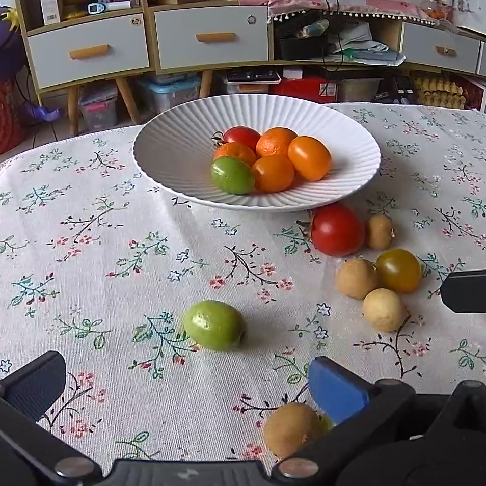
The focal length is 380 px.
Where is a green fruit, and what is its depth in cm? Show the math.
Pixel: (214, 324)
Edges: (187, 311), (241, 338)
Apparent span = √((241 − 187)² + (338 − 311)²) = 60 px
Physical span ≈ 3.3 cm
Depth = focal length × physical span / apparent span = 380 × 3.3 / 60 = 20.9 cm
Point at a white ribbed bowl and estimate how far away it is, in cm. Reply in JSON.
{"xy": [174, 147], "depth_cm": 33.4}
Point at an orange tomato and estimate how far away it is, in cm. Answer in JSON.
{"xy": [310, 159], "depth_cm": 27.5}
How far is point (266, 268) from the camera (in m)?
0.256
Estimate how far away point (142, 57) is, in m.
1.047
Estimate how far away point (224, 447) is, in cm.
17.2
